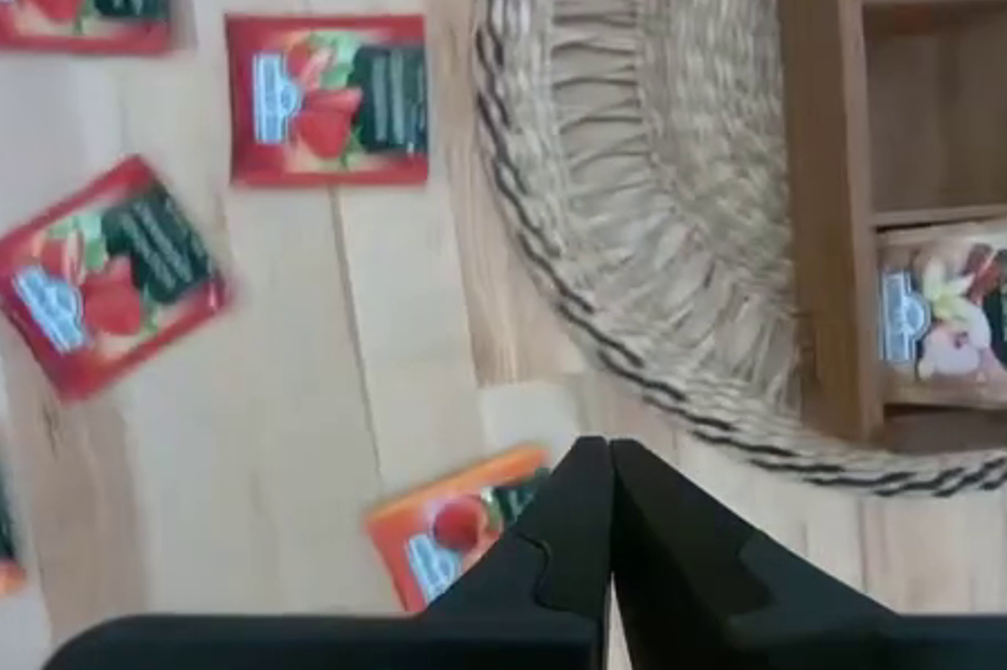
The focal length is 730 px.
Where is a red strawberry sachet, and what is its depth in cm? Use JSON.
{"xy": [102, 279], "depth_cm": 27.3}
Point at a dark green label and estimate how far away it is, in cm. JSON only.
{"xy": [387, 66], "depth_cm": 28.4}
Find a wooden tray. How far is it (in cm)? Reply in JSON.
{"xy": [911, 7], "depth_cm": 26.1}
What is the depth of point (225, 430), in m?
0.286
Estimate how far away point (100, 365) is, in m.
0.276
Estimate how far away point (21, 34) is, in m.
0.268
